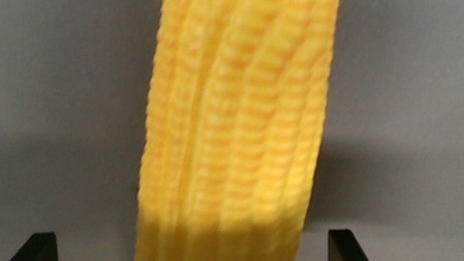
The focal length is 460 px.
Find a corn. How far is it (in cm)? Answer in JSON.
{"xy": [243, 80], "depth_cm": 10.7}
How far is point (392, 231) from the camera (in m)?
0.169
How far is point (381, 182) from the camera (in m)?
0.162
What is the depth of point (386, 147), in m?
0.156
